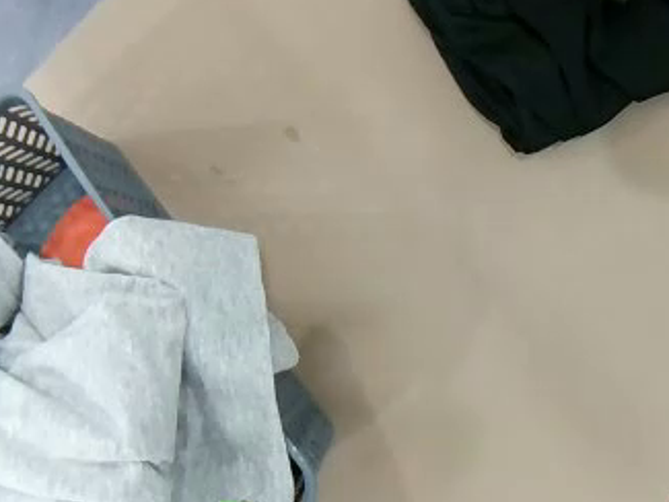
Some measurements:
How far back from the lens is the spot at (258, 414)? 38.0cm
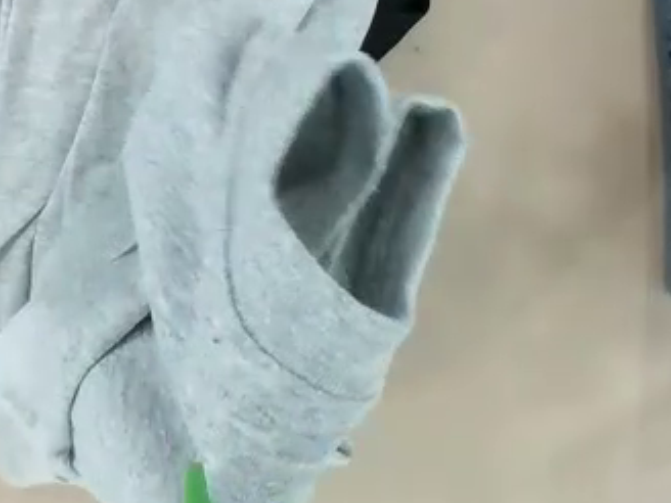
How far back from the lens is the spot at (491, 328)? 41.3cm
